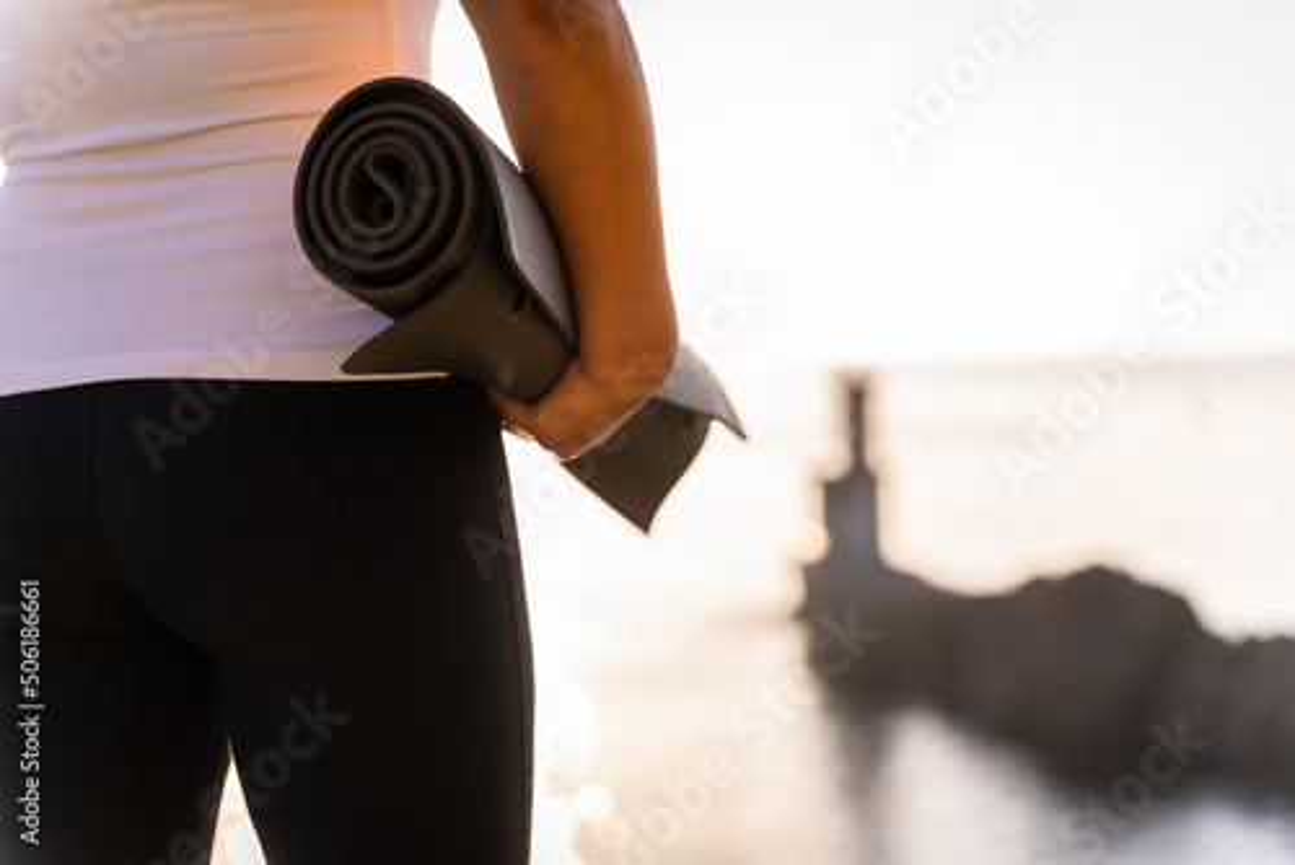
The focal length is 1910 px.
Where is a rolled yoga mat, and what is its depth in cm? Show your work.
Position in the image: (475, 275)
Opposite edges: (319, 125), (677, 483)
Span in pixels = sqrt((677 - 319)**2 + (483 - 125)**2) = 506 px
Physical span ~ 36.0 cm
Distance = focal length * physical span / span in pixels = 1910 * 36.0 / 506 = 135.9 cm
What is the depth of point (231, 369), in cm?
136.2
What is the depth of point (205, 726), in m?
1.506
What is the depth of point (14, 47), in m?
1.482
